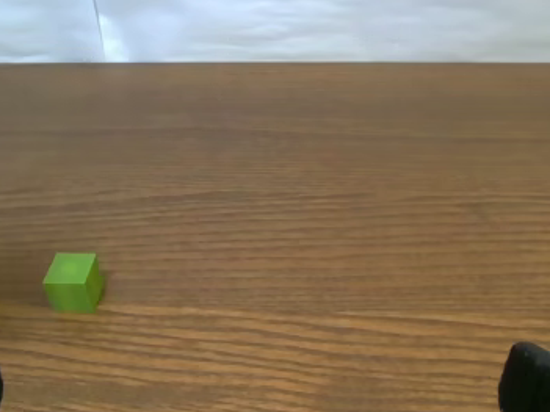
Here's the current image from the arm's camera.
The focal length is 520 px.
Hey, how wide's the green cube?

Probably around 36 millimetres.

